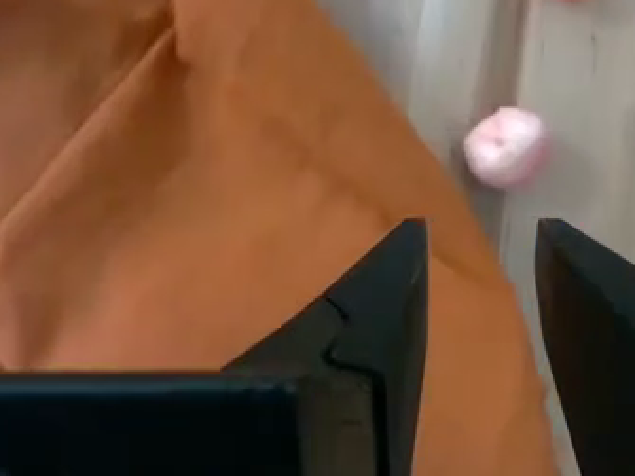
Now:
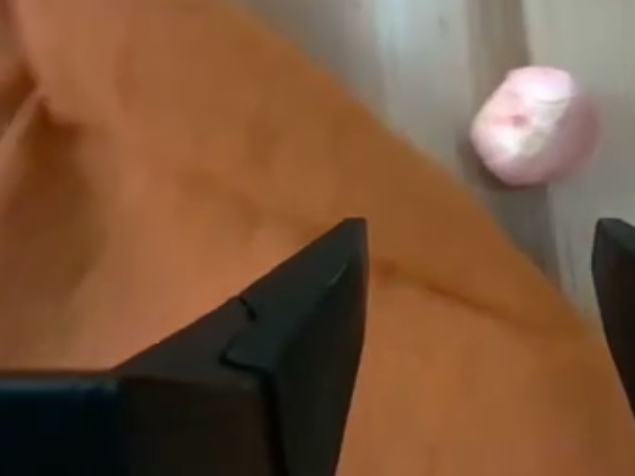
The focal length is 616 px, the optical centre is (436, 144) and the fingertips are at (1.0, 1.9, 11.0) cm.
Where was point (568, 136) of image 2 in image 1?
[529, 161]
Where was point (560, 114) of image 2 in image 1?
[527, 145]
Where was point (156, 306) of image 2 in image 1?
[219, 205]
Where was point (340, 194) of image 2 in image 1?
[370, 164]
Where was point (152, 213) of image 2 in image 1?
[231, 140]
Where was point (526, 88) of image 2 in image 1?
[509, 121]
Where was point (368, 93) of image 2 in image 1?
[398, 97]
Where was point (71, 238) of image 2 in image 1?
[170, 141]
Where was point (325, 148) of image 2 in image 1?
[369, 131]
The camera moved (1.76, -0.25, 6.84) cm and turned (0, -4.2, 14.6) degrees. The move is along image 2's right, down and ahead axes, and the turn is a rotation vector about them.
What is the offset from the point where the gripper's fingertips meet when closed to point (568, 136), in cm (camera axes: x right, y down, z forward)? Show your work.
Match in image 1: (529, 161)
Lens distortion: small
Corrected for the turn = (529, 161) rotated by (0, 4.2, -14.6) degrees = (577, 131)
Parallax in x = 577 - 568 = 9 px, too small to triangulate
Estimated depth ≈ 15.7 cm
Right of the camera = (x - centre x) · depth / focal length = (568 - 436) · 15.7 / 616 = 3.4 cm
Down from the camera = (y - centre y) · depth / focal length = (136 - 144) · 15.7 / 616 = -0.2 cm
Offset = (right, down, depth) - fingertips = (3.4, -0.2, 15.7) - (1.0, 1.9, 11.0) = (2.4, -2.1, 4.7) cm
Between the fingers? no
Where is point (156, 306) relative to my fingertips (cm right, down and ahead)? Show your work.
Match in image 1: (219, 205)
Lens distortion: small
Corrected for the turn = (219, 205) rotated by (0, 4.2, -14.6) degrees = (290, 250)
Parallax in x = 290 - 156 = 134 px
Pixels from centre = 290 - 436 = -146 px
Depth = (focal length · move right - pixels from centre · move ahead) / parallax = (616 · 1.76 - (-146) · 6.84) / 134 = (1084.16 - (-998.64)) / 134 = 2082.8 / 134 = 15.5 cm
Right of the camera = (x - centre x) · depth / focal length = (156 - 436) · 15.5 / 616 = -7.0 cm
Down from the camera = (y - centre y) · depth / focal length = (306 - 144) · 15.5 / 616 = 4.1 cm
Offset = (right, down, depth) - fingertips = (-7.0, 4.1, 15.5) - (1.0, 1.9, 11.0) = (-8.0, 2.2, 4.5) cm
Between the fingers? no
